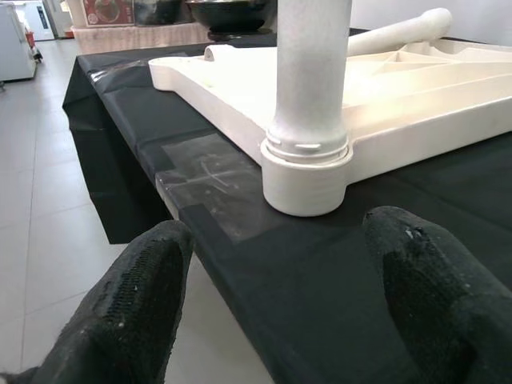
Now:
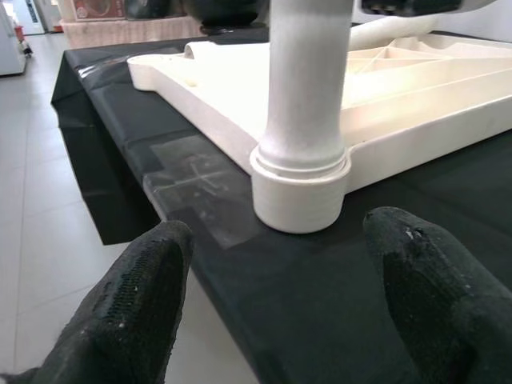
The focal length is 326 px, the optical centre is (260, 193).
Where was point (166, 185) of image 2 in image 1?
[178, 183]
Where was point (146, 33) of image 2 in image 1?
[154, 39]
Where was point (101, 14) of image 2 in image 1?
[111, 20]
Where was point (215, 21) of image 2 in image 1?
[222, 27]
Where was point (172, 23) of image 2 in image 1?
[180, 29]
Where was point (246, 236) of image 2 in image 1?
[256, 231]
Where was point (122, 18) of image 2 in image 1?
[132, 24]
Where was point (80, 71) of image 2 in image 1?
[92, 75]
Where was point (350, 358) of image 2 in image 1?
[358, 345]
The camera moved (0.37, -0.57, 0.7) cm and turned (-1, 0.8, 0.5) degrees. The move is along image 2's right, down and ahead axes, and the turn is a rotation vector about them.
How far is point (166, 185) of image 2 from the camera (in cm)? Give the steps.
In image 1: (178, 183)
Lens distortion: small
Without the rotation = (178, 183) rotated by (1, -0.8, -0.5) degrees = (173, 178)
Shift in x = 173 - 166 = 7 px, too small to triangulate
Depth by eye ≈ 25.8 cm
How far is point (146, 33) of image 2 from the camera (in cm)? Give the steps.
In image 1: (154, 39)
Lens distortion: small
Without the rotation = (154, 39) rotated by (1, -0.8, -0.5) degrees = (147, 32)
Shift in x = 147 - 146 = 1 px, too small to triangulate
Depth by eye ≈ 112.7 cm
